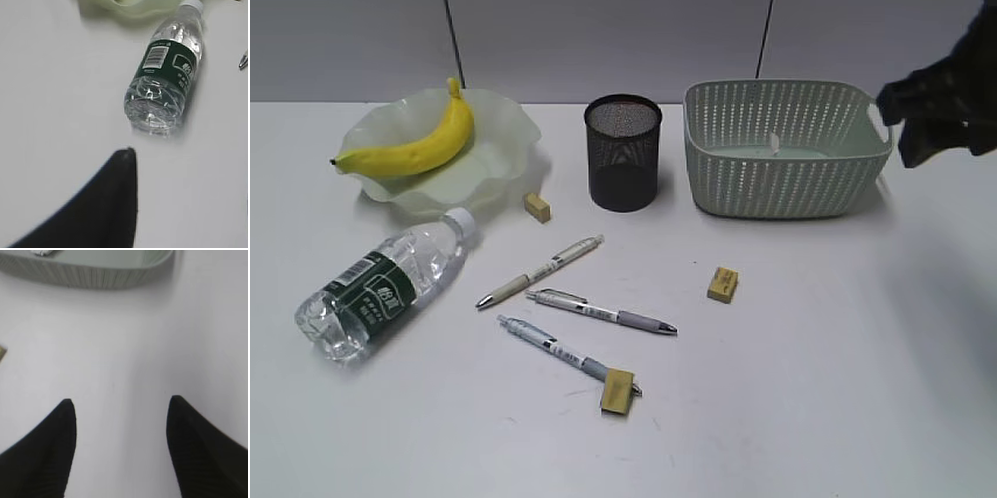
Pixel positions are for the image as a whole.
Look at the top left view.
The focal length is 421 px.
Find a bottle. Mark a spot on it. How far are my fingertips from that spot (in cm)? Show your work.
Where the fingertips would meet: at (191, 176), depth ≈ 12.0 cm
Bottle: at (165, 69), depth ≈ 41.7 cm
Ahead = object depth − fingertip depth = 41.7 − 12.0 = 29.7 cm
Right of the fingertips ≈ -2.0 cm
Down from the fingertips ≈ -2.8 cm
Total distance = √(ahead² + right² + down²) = √(29.7² + (-2.0)² + (-2.8)²) = 29.9 cm
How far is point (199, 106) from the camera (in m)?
0.45
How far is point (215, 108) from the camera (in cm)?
44.8
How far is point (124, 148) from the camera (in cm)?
42.0
